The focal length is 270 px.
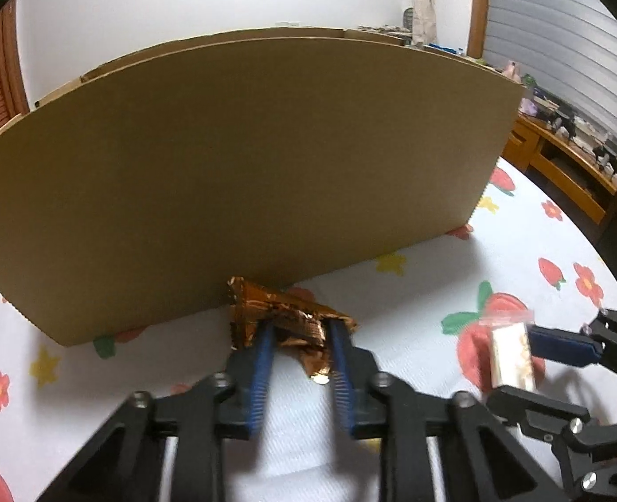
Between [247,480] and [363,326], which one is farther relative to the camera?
[363,326]

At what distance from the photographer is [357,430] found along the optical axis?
0.211 feet

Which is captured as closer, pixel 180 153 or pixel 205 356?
pixel 180 153

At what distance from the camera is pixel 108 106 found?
0.162ft

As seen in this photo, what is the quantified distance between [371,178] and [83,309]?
0.486ft

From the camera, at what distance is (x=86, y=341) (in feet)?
0.372

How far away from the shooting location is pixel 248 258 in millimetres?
119

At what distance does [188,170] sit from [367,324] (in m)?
0.111

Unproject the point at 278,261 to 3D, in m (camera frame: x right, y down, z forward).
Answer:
(-0.014, 0.005, 0.129)

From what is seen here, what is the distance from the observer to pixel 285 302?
0.119 meters

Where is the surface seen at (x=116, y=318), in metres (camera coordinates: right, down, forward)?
(-0.098, 0.034, 0.111)

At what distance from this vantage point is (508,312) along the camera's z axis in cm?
14.0

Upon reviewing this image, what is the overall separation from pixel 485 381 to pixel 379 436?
8.9cm

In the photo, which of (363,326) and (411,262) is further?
(411,262)

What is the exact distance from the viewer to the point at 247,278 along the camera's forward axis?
13.0 cm

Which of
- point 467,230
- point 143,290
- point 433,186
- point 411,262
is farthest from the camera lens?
point 467,230

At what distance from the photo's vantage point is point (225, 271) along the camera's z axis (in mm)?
120

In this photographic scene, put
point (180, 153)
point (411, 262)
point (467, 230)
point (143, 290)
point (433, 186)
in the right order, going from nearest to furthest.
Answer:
point (180, 153), point (143, 290), point (433, 186), point (411, 262), point (467, 230)

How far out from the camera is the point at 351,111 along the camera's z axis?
83 millimetres

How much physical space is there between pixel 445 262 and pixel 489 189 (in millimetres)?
142

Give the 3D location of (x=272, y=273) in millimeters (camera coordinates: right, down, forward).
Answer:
(-18, 11, 135)

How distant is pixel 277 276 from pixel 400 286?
0.238ft

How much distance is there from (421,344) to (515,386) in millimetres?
57
